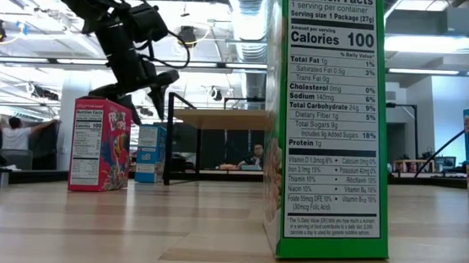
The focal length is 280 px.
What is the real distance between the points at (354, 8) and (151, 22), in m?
0.400
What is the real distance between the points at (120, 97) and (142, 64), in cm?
8.3
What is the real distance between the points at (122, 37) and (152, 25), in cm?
7.0
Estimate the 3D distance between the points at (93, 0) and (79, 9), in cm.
4.2
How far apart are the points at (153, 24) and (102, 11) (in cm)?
9.4
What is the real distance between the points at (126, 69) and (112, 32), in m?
0.069
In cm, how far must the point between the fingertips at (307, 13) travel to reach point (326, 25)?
3.6
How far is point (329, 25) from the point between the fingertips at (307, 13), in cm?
3.9
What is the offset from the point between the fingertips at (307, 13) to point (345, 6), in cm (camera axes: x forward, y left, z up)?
1.7, -6.1, 2.0
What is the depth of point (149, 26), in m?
0.563
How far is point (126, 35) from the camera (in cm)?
53.4
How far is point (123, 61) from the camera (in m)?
0.532
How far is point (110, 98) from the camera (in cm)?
57.2
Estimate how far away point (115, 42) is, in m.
0.519
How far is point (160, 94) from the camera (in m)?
0.597
